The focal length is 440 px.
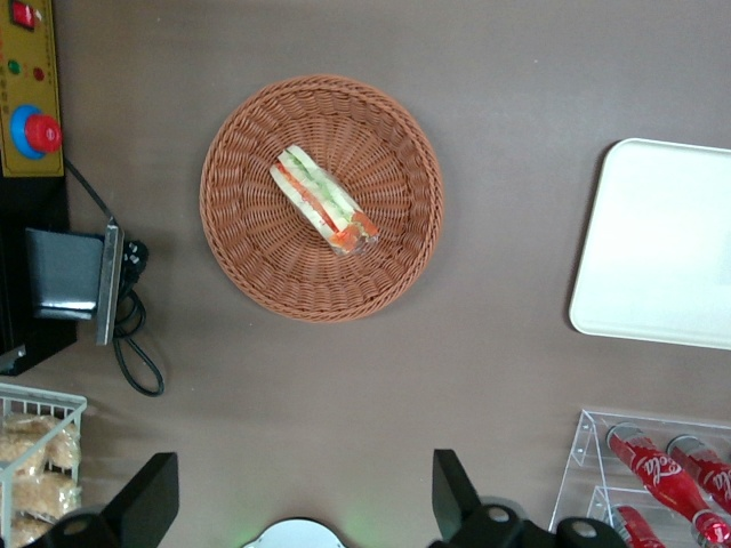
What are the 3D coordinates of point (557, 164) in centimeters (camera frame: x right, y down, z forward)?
(24.6, -14.9, 57.3)

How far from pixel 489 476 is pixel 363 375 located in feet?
0.854

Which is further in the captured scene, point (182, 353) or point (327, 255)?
point (182, 353)

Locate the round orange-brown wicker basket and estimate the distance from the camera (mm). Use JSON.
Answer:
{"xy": [235, 246], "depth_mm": 564}

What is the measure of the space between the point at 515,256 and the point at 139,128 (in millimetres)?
519

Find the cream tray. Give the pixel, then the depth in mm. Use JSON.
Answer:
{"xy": [663, 252], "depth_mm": 597}

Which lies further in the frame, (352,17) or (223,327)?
(223,327)

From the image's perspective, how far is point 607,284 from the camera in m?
0.608

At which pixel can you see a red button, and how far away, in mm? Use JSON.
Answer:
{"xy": [43, 134], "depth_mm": 498}

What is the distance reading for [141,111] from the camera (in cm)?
55.7

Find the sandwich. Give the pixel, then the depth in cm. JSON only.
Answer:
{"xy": [322, 204], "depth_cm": 47.9}

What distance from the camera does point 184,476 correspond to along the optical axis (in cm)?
68.7

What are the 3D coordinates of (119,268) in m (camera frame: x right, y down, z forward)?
(-0.304, -0.013, 0.538)

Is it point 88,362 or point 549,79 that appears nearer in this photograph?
point 549,79

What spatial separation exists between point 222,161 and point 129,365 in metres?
0.337

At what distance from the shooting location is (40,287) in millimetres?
537

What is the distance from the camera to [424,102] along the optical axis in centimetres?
55.5

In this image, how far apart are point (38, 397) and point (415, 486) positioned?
57.6 cm

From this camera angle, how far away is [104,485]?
0.691 metres

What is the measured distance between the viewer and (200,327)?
24.66 inches

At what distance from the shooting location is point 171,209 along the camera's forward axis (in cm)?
58.6
